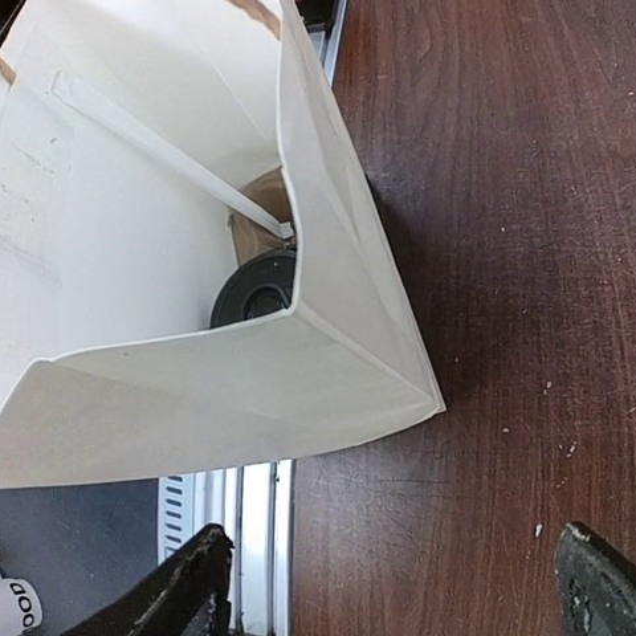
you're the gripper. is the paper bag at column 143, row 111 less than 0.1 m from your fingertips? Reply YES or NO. NO
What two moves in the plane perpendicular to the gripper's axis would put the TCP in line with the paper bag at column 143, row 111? left by 0.135 m and up by 0.107 m
